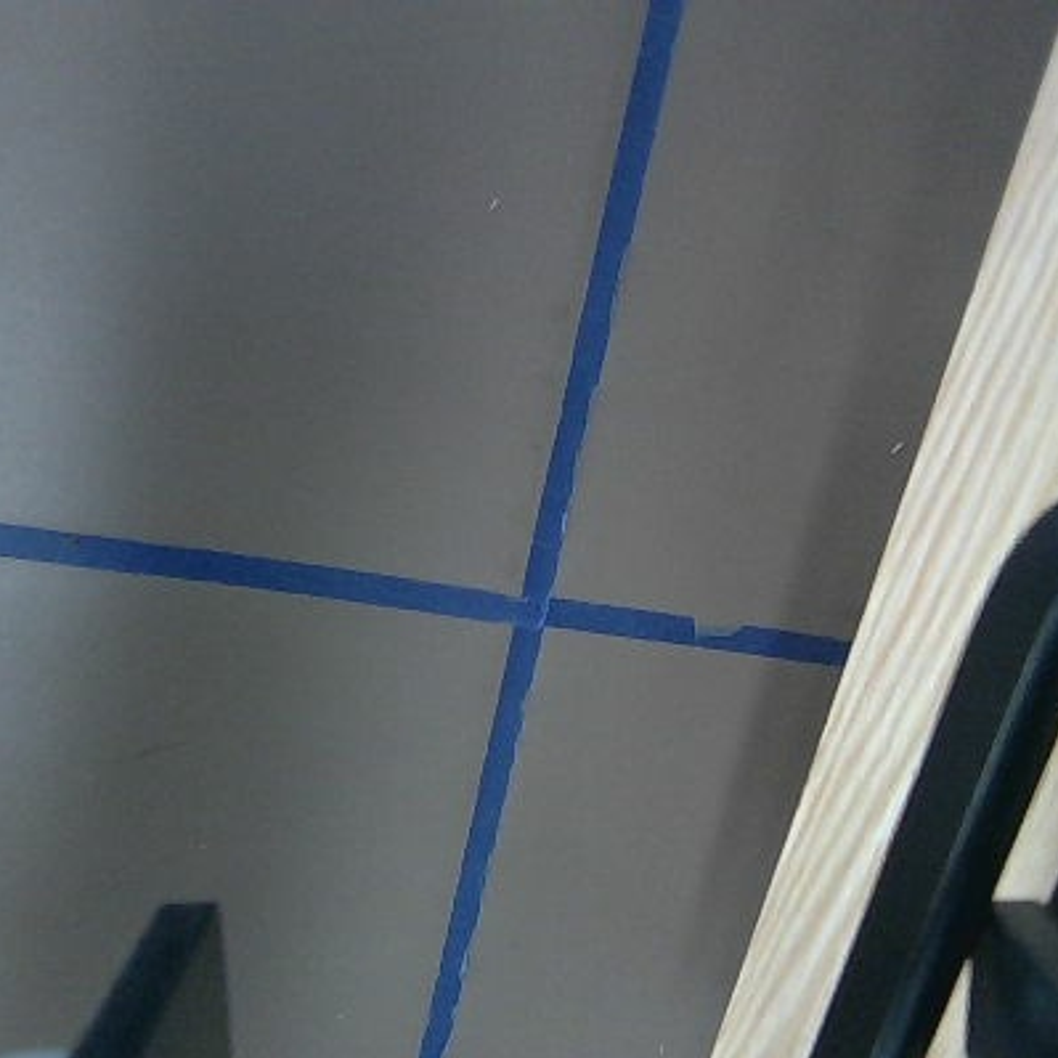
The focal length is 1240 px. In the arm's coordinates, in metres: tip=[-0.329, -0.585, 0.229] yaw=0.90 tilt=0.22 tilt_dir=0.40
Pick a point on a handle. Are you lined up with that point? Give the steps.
Handle: pixel (961, 796)
Spot straight below the gripper: (410, 531)
Gap right in the image ~ 0.032 m
Gap up in the image ~ 0.028 m (measured in the arm's xy plane; from this camera angle, the point appears below the landing spot)
Image right, in the arm's axes = (cos(yaw), sin(yaw)) = (cos(0.90), sin(0.90)) = (0.622, 0.783)
Image up, in the arm's axes = (-sin(yaw), cos(yaw)) = (-0.783, 0.622)
Move = gap right * image right + gap up * image up = 0.032 * (0.622, 0.783) + 0.028 * (-0.783, 0.622) = (-0.002, 0.042) m
New position = tip + move = (-0.329, -0.585) + (-0.002, 0.042) = (-0.331, -0.543) m
Distance to move = sqrt((-0.002)**2 + 0.042**2) = 0.042 m
Lined up (within 0.02 m)? 0.042 >= 0.02, so no
